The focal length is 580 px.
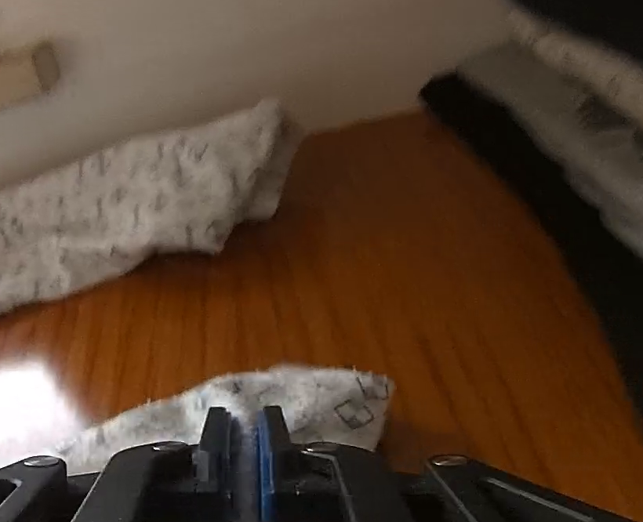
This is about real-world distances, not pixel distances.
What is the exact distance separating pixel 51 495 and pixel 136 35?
1.036 feet

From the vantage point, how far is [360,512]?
0.259 ft

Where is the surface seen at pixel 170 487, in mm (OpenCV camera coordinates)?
(-24, 37, 91)

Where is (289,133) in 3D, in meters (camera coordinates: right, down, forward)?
(-0.016, -0.069, 0.317)

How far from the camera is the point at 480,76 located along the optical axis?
346 mm

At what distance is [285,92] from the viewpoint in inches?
14.26

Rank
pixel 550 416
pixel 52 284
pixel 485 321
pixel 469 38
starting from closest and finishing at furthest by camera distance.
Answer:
pixel 550 416 < pixel 485 321 < pixel 52 284 < pixel 469 38

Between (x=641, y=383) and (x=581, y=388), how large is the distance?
22 millimetres

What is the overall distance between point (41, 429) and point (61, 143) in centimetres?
21.4

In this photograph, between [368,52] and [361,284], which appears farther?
[368,52]

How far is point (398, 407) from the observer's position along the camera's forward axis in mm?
200

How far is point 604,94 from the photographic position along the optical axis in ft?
0.882

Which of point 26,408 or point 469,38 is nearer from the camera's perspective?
point 26,408

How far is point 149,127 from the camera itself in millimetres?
363

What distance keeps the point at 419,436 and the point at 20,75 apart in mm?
291

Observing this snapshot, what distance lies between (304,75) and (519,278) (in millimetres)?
193

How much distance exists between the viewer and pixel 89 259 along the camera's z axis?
28.4cm

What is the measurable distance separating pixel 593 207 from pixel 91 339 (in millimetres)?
233

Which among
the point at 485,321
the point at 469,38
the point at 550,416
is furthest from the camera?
the point at 469,38

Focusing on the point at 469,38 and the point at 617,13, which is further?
the point at 469,38

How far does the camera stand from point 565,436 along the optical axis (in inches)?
6.86

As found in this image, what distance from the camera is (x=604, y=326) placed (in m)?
0.204

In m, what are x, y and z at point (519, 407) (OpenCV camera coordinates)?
(0.067, 0.048, 0.188)
